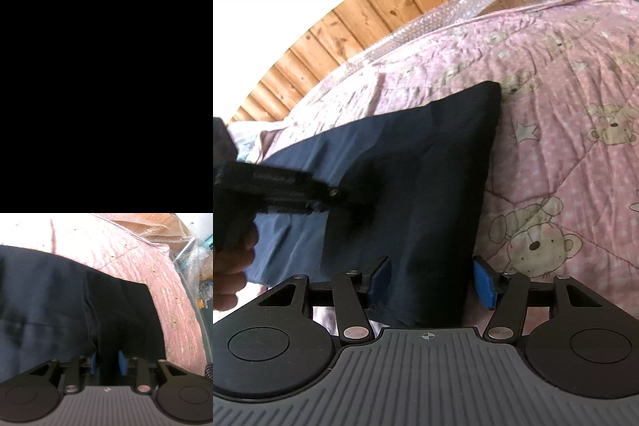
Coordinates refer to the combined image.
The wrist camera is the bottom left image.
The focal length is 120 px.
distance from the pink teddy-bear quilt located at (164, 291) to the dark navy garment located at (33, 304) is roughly 35.7 centimetres
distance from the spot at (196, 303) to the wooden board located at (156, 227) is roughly 46.9 centimetres
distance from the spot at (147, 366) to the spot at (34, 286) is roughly 16.8 centimetres
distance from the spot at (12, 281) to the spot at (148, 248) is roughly 49.2 centimetres
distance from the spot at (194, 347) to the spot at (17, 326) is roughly 48.8 centimetres
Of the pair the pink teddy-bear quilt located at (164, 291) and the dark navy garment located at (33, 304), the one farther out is the pink teddy-bear quilt.
